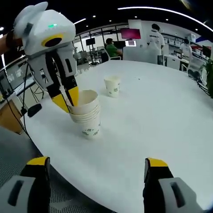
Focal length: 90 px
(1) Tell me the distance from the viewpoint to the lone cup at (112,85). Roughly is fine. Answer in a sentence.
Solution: The camera is 37 cm from the lone cup at (112,85).
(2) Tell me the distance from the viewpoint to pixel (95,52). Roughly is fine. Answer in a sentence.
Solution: The camera is 448 cm from pixel (95,52).
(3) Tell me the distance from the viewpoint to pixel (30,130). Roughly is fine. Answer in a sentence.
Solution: The camera is 30 cm from pixel (30,130).
